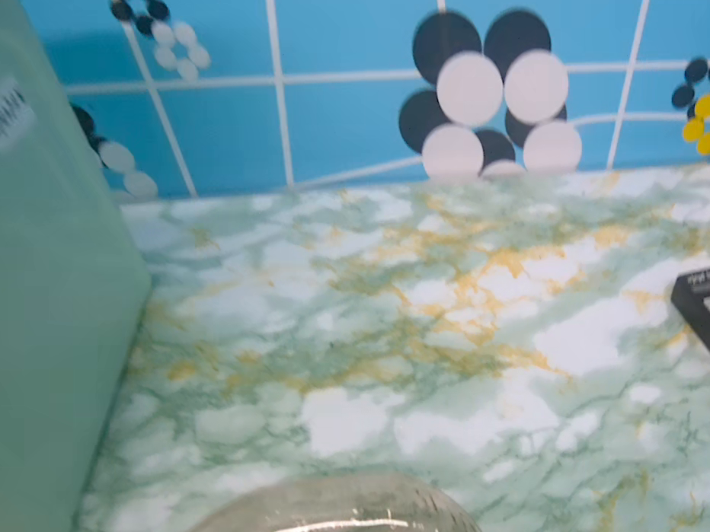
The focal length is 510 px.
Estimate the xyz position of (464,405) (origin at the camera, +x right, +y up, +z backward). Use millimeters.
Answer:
(58, -69, -262)

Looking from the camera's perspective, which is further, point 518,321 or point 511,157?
point 511,157

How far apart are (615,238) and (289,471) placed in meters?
0.259

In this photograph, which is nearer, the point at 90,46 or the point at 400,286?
the point at 400,286

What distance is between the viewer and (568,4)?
391 mm

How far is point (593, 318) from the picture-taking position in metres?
0.288

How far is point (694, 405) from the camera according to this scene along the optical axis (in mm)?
227

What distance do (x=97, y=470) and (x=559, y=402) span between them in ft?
0.762

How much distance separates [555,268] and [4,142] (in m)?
0.281

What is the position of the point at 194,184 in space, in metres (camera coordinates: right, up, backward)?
(-0.128, 0.063, -0.512)

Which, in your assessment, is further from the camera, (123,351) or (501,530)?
(123,351)

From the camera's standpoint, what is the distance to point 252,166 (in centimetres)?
49.5

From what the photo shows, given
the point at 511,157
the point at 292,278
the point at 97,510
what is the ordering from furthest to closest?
the point at 511,157 > the point at 292,278 > the point at 97,510

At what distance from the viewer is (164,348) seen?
0.345 m

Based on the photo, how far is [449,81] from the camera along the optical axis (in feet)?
1.425

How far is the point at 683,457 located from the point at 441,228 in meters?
0.230

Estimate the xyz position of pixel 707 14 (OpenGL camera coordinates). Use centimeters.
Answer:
(28.1, 19.4, -37.3)

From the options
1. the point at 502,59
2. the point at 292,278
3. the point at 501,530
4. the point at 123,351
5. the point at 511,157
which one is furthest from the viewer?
the point at 511,157

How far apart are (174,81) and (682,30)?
40.6 cm

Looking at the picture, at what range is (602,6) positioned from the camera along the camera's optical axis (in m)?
0.387

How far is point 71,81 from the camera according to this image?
48.0cm

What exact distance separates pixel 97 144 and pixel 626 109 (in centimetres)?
44.4

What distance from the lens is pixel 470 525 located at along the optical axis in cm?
21.0
